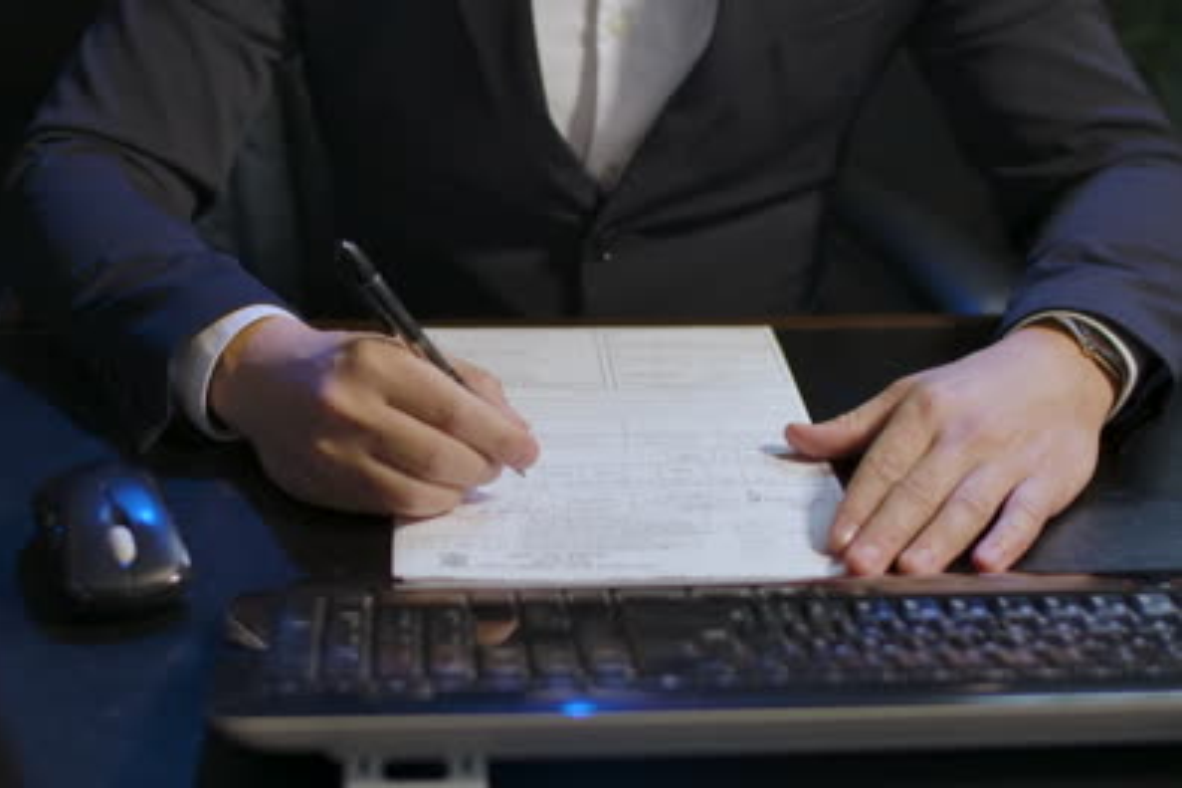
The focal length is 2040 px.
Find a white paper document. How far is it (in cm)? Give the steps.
Location: (637, 467)
Endpoints: (398, 526), (828, 467)
Span in pixels = √((828 − 398)² + (526 − 467)²) = 434 px
Real span ≈ 20.8 cm
Depth = focal length × real span / span in pixels = 2040 × 20.8 / 434 = 97.8 cm
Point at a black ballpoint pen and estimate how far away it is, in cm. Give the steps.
Location: (395, 311)
Endpoints: (338, 243), (523, 473)
Span in pixels = √((523 − 338)² + (473 − 243)²) = 295 px
Real span ≈ 13.9 cm
Depth = focal length × real span / span in pixels = 2040 × 13.9 / 295 = 96.1 cm
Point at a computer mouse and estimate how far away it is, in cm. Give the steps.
Location: (111, 541)
Endpoints: (61, 476), (165, 604)
Span in pixels = √((165 − 61)² + (604 − 476)²) = 165 px
Real span ≈ 7.2 cm
Depth = focal length × real span / span in pixels = 2040 × 7.2 / 165 = 89.0 cm
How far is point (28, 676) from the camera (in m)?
0.856
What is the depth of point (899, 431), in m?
0.978
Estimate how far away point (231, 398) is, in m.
0.989
